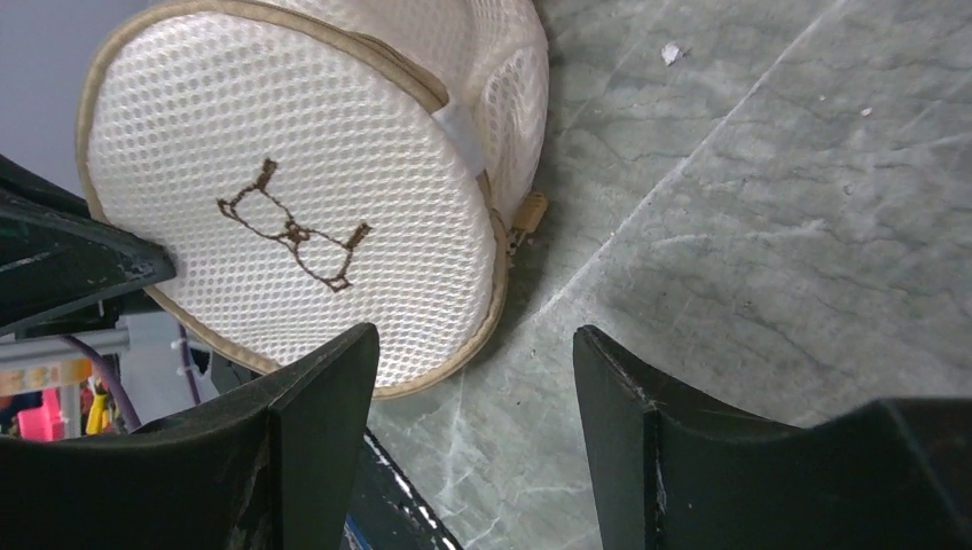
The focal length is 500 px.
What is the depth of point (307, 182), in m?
0.168
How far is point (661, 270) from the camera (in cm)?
15.8
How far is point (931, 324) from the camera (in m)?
0.114
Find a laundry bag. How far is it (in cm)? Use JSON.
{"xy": [312, 131], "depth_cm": 15.4}
